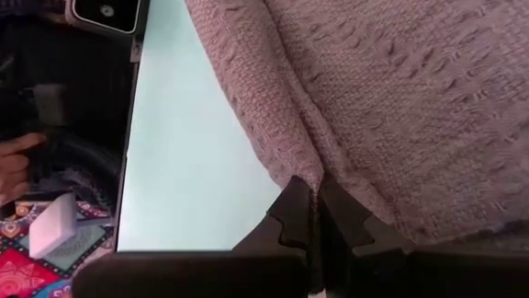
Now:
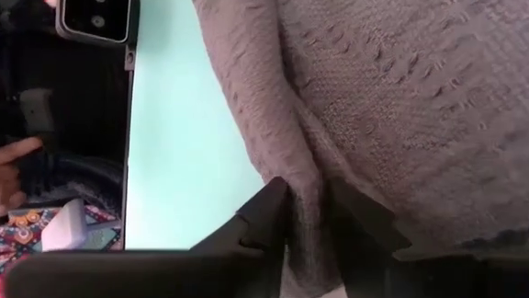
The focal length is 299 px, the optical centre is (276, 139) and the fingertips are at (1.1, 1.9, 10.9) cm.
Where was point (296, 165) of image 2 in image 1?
[307, 159]
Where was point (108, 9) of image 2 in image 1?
[118, 0]
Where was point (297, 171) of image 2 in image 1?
[309, 165]
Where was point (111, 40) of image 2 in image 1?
[120, 30]
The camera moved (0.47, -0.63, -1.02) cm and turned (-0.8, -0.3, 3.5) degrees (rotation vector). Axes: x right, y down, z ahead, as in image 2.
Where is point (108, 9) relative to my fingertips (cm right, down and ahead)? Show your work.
Same point in image 1: (118, 0)
Lens distortion: small
Corrected for the turn = (118, 0) rotated by (0.8, 0.3, -3.5) degrees = (111, 5)
Shift in y = 5 − 9 = -4 px, too small to triangulate
Depth by eye ≈ 23.9 cm
Right of the camera ≈ -13.6 cm
Down from the camera ≈ -10.5 cm
Offset = (right, down, depth) − fingertips = (-13.6, -10.5, 23.9) − (1.1, 1.9, 10.9) = (-14.7, -12.4, 13.0) cm
If I closed now, would that point be between the fingertips? no
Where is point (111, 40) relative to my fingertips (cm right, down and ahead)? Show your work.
Same point in image 1: (120, 30)
Lens distortion: small
Corrected for the turn = (120, 30) rotated by (0.8, 0.3, -3.5) degrees = (115, 35)
Shift in y = 35 − 40 = -5 px, too small to triangulate
Depth by eye ≈ 24.1 cm
Right of the camera ≈ -13.4 cm
Down from the camera ≈ -8.1 cm
Offset = (right, down, depth) − fingertips = (-13.4, -8.1, 24.1) − (1.1, 1.9, 10.9) = (-14.5, -10.0, 13.2) cm
If I closed now, would that point be between the fingertips? no
